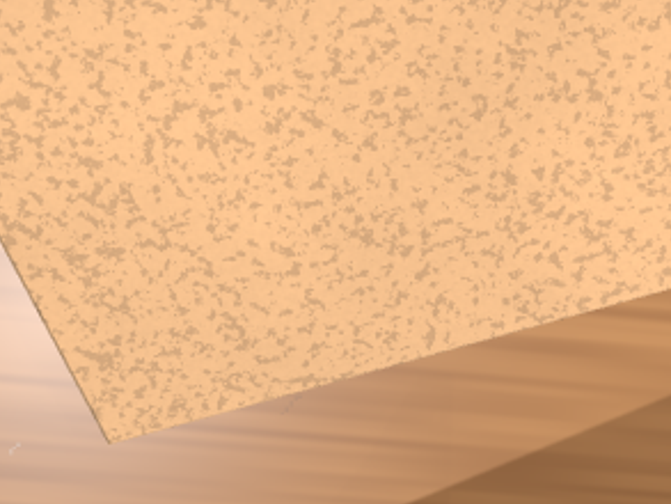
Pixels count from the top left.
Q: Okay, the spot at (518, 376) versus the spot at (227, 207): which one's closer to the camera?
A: spot at (227, 207)
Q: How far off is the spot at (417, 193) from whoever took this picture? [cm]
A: 17
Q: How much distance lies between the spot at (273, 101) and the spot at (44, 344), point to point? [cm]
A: 8
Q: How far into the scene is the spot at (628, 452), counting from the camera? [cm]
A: 24
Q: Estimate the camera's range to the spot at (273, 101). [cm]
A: 16
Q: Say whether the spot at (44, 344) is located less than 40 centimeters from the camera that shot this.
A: Yep.
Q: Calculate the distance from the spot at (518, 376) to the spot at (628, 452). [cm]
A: 3
